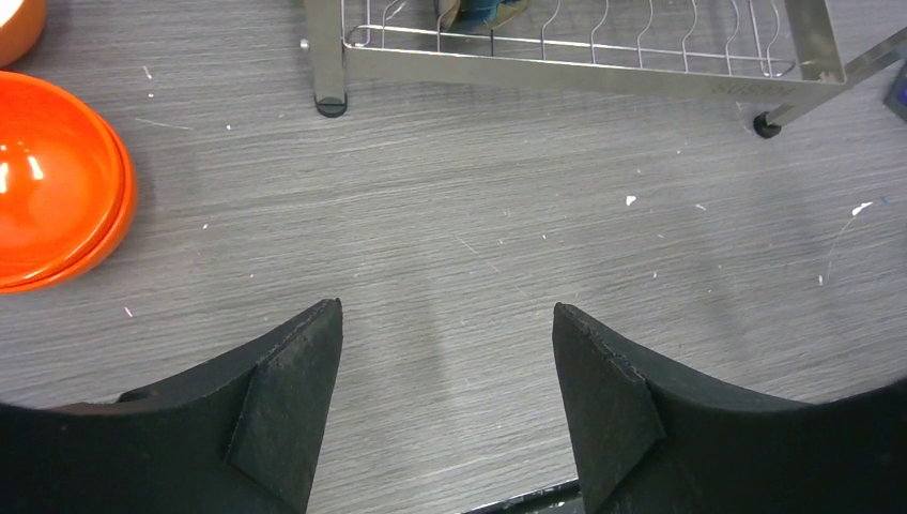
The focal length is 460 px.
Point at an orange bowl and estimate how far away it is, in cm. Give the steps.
Position in the image: (67, 174)
Edge pixels: (68, 93), (68, 280)
Size in pixels = 280 - 93 = 187 px
Actual size: about 9.6 cm
Depth = focal length * actual size / size in pixels = 460 * 9.6 / 187 = 23.6 cm
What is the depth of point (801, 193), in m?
0.41
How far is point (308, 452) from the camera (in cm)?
11.7
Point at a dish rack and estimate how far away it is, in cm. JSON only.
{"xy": [681, 48], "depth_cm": 41.4}
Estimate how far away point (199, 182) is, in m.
0.31
